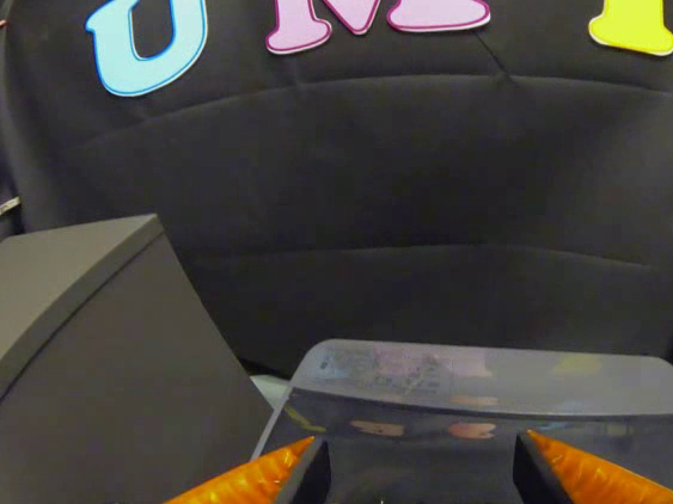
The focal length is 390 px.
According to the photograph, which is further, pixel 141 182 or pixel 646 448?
pixel 141 182

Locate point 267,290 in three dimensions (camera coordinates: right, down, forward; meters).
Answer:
(-0.164, 0.100, 0.904)

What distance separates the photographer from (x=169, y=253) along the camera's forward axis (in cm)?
28.7

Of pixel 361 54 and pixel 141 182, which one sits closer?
pixel 361 54

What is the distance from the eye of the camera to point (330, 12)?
0.529 metres

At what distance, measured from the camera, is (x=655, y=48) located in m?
0.396

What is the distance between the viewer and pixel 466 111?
0.574 meters

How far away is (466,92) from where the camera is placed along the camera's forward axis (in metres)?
0.556

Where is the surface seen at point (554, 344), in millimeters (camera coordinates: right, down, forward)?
(509, 248, 799)

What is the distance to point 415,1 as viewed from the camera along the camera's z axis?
1.590ft

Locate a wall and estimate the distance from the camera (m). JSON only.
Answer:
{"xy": [484, 200], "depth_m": 0.653}

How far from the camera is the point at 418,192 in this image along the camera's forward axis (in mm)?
680

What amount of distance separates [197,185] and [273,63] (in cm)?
32.3

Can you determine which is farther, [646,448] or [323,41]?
[323,41]

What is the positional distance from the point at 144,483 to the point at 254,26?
0.725m

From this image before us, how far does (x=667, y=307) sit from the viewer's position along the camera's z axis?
2.138ft

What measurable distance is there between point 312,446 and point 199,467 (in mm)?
220

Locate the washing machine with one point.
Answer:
(484,380)

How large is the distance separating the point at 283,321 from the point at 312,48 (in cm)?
70.0
